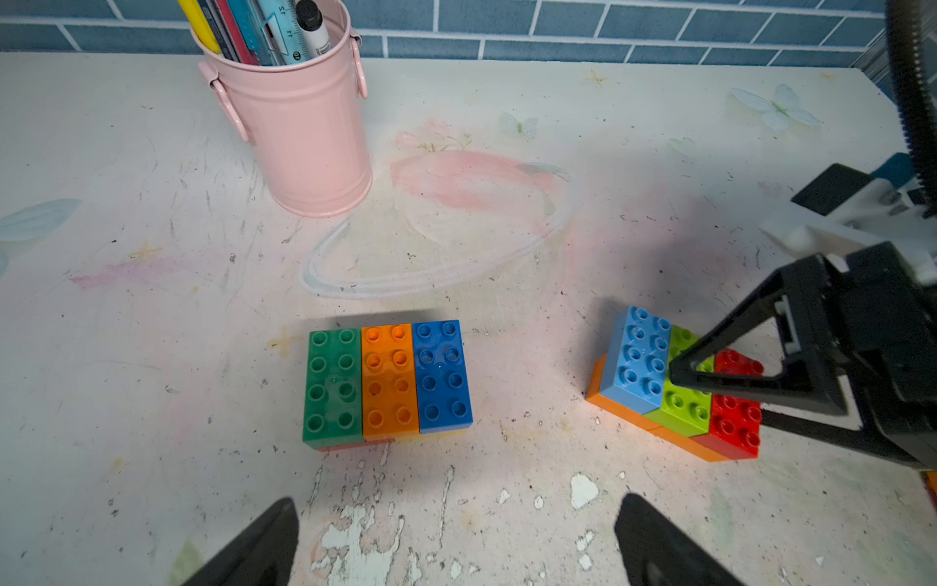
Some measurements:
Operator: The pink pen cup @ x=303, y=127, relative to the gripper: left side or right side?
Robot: Left.
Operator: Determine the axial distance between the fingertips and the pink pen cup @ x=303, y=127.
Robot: Roughly 192 mm.
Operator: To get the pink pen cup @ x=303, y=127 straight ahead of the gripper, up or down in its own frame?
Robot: Up.
